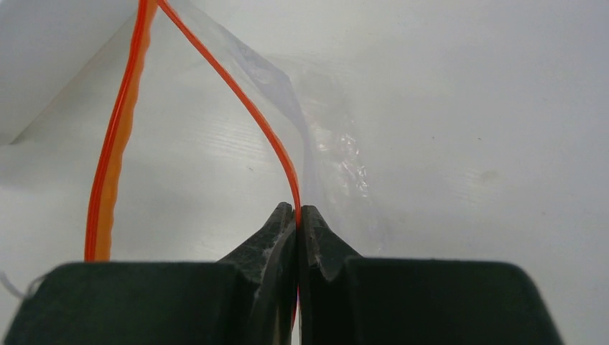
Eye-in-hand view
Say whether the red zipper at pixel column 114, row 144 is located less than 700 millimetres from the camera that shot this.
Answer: yes
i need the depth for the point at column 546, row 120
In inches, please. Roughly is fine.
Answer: About 13 inches from the camera.
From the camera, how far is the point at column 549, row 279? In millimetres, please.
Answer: 337 millimetres, roughly.
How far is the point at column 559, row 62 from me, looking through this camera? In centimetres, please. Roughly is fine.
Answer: Depth: 34 centimetres.
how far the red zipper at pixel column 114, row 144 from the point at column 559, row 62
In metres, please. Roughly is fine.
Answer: Straight line: 0.53 metres.
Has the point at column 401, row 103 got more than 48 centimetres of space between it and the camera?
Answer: no
